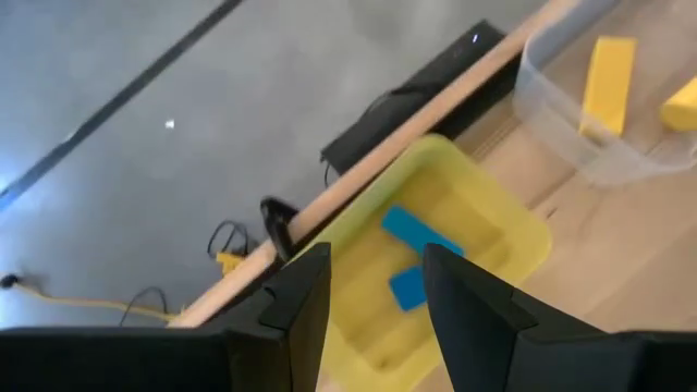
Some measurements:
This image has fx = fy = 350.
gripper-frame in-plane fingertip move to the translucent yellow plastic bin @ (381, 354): 0.016 m right, 0.178 m down
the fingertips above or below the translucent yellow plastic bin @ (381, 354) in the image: above
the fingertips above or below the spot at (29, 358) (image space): above
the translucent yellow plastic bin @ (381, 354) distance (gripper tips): 0.232 m
